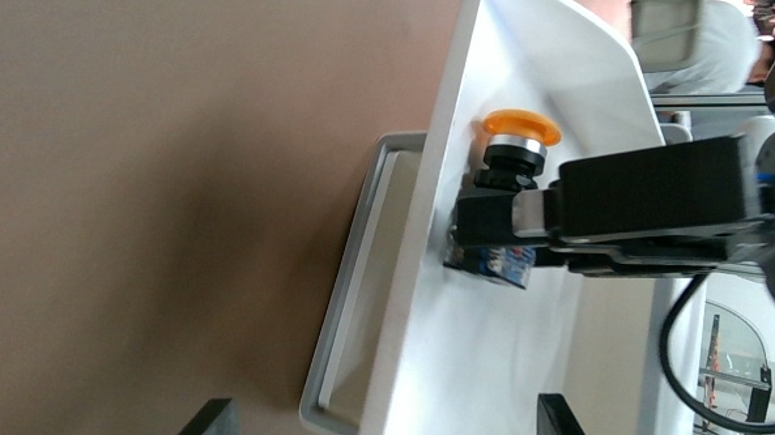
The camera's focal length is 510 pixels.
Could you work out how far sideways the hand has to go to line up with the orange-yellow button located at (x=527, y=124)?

6.2 centimetres to the right

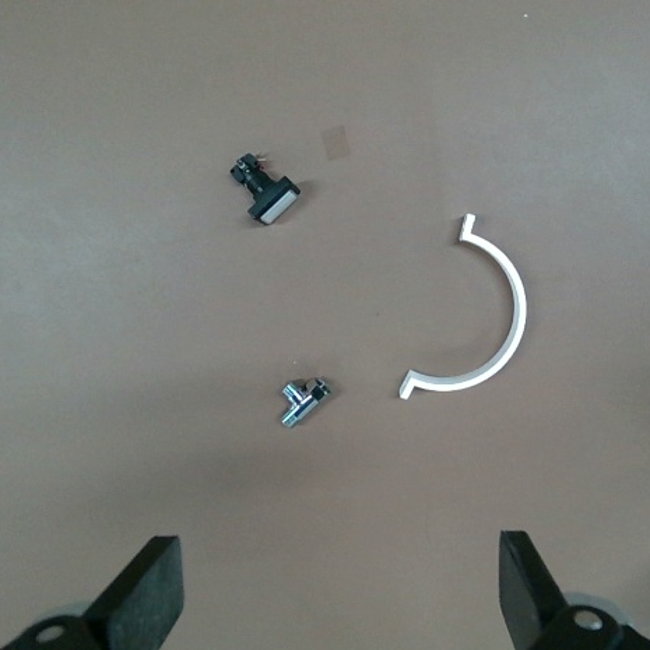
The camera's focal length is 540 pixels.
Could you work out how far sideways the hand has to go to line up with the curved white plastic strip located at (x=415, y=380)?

4.8 centimetres to the right

